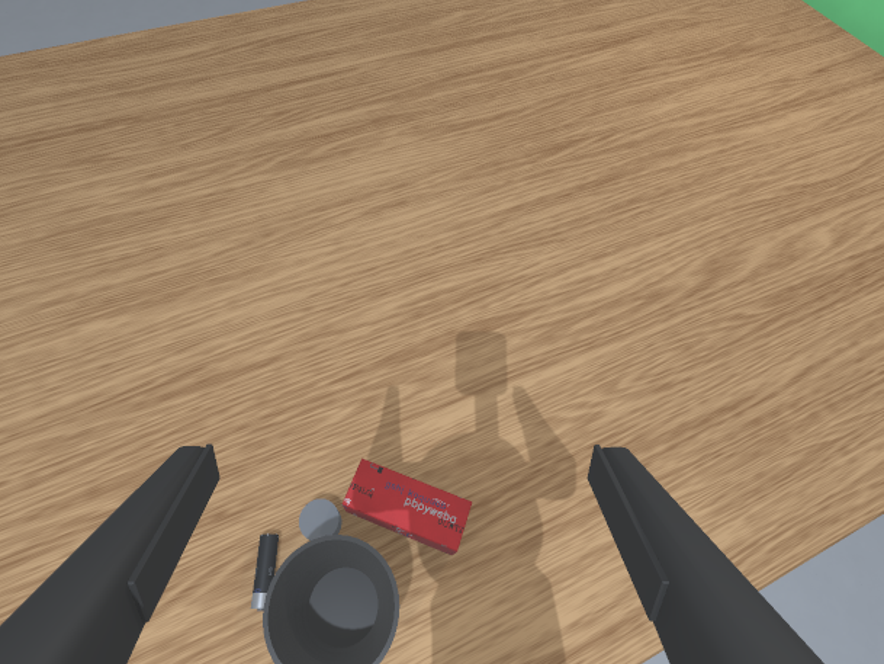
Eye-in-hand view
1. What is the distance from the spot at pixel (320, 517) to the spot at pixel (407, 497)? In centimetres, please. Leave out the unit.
7.0
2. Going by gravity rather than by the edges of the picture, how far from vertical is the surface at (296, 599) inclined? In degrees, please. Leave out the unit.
9
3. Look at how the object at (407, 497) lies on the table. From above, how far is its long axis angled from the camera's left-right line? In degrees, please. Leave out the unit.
19
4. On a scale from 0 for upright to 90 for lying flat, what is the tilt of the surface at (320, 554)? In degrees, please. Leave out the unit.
9
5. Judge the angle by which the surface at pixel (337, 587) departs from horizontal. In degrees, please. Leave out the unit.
0
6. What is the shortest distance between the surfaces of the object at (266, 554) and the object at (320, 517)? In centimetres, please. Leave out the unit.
1.8
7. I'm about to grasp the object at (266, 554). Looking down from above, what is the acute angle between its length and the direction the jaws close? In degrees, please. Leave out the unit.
89
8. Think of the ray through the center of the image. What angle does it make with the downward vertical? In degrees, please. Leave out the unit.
29
